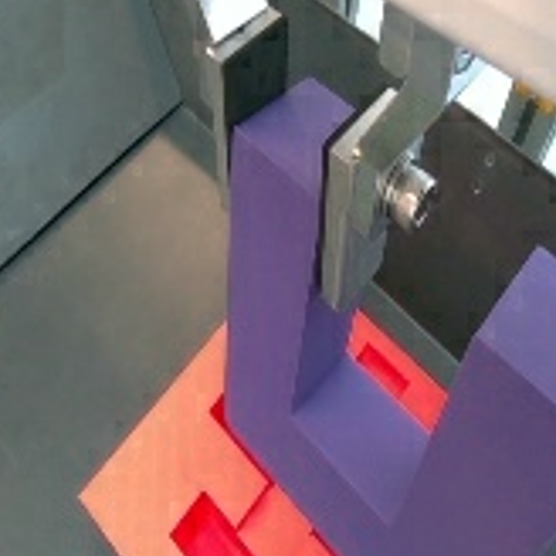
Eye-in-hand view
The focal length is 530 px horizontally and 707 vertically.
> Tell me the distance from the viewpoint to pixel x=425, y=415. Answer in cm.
Approx. 39.7 centimeters.
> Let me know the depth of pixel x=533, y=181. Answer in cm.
Approx. 38.8 centimeters.
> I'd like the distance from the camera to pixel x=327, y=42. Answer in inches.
Approx. 18.1 inches.
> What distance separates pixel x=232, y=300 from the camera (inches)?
Approx. 6.6 inches.
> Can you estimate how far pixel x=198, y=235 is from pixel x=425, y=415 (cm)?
Approx. 26.0 centimeters.
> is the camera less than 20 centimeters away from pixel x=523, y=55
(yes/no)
Yes.
